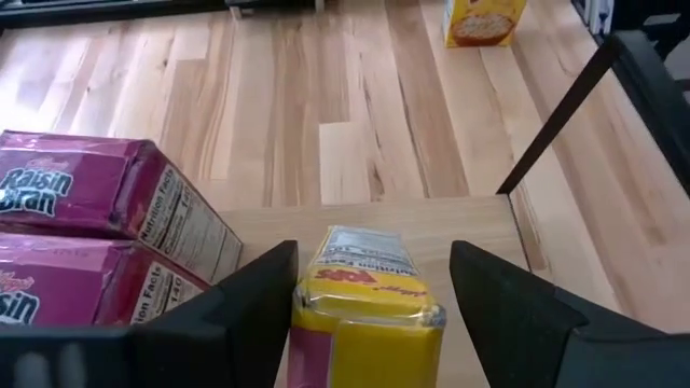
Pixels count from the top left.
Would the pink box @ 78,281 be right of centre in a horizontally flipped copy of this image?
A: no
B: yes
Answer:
B
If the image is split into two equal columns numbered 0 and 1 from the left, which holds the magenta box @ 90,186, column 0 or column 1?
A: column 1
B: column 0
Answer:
B
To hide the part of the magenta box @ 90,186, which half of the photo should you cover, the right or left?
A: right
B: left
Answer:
B
